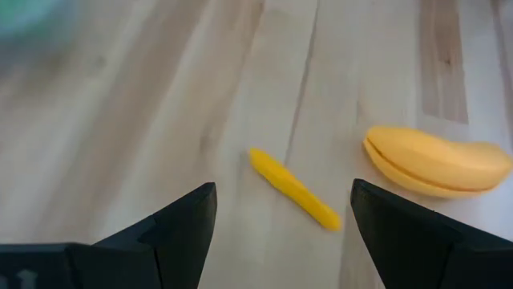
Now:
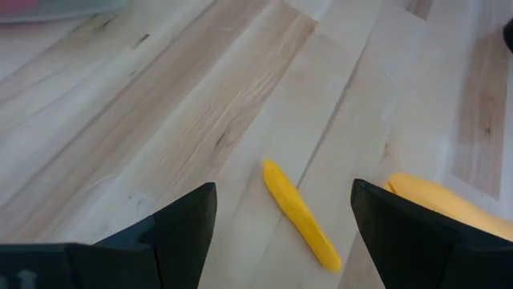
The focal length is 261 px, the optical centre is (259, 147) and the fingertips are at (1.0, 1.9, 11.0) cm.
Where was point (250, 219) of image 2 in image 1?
[250, 202]
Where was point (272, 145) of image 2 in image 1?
[253, 132]
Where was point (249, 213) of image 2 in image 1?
[247, 198]
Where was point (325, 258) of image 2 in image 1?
[325, 221]
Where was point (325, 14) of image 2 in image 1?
out of view
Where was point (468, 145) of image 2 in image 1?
[432, 81]
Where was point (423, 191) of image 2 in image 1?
[402, 141]
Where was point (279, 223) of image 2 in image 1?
[276, 200]
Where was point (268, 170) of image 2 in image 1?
[256, 157]
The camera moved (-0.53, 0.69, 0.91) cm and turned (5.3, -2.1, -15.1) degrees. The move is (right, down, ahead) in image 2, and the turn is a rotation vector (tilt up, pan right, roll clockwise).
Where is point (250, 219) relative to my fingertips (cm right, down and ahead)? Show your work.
Match in image 1: (250, 202)
Lens distortion: small
Corrected for the turn = (250, 202) rotated by (-5.3, 2.1, 15.1) degrees = (242, 224)
Shift in x = 242 - 250 = -8 px, too small to triangulate
Depth ≈ 14.3 cm
Right of the camera = (x - centre x) * depth / focal length = (250 - 259) * 14.3 / 261 = -0.5 cm
Down from the camera = (y - centre y) * depth / focal length = (219 - 147) * 14.3 / 261 = 3.9 cm
Offset = (right, down, depth) - fingertips = (-0.5, 3.9, 14.3) - (1.0, 1.9, 11.0) = (-1.5, 2.0, 3.3) cm
Between the fingers? no
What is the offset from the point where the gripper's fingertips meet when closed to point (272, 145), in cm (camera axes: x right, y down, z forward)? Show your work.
Match in image 1: (253, 132)
Lens distortion: small
Corrected for the turn = (253, 132) rotated by (-5.3, 2.1, 15.1) degrees = (263, 156)
Shift in y = 156 - 145 = 11 px
Pixels from centre = 156 - 147 = 9 px
Depth = (focal length * move down - pixels from centre * move ahead) / shift = (261 * 0.69 - 9 * 0.91) / 11 = (180.09 - 8.19) / 11 = 171.9 / 11 = 15.6 cm
Right of the camera = (x - centre x) * depth / focal length = (272 - 259) * 15.6 / 261 = 0.8 cm
Down from the camera = (y - centre y) * depth / focal length = (145 - 147) * 15.6 / 261 = -0.1 cm
Offset = (right, down, depth) - fingertips = (0.8, -0.1, 15.6) - (1.0, 1.9, 11.0) = (-0.2, -2.0, 4.6) cm
Between the fingers? no
